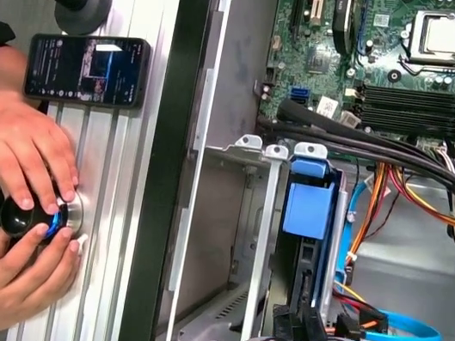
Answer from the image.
Query: Can the hand, opened 1.3 inches, get around the phone? Reply YES or NO.
Result: NO
Query: Distance from camera: which is greater, the phone or the disk?
Result: the phone
